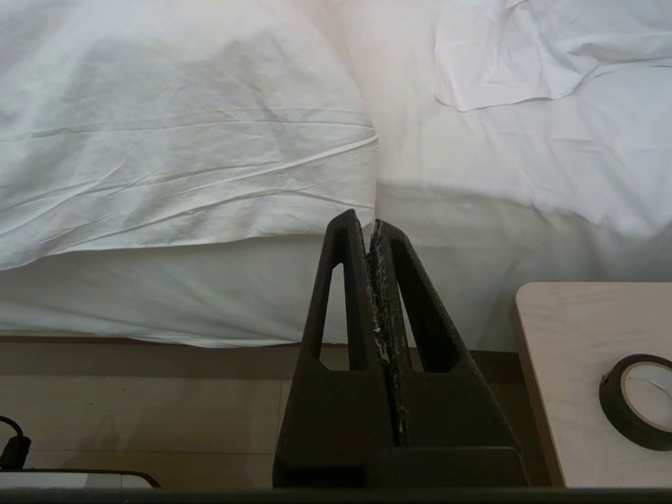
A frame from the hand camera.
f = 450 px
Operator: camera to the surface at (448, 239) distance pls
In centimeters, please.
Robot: About 38.2 centimeters.
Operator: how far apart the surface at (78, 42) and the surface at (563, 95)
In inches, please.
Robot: About 14.9 inches.
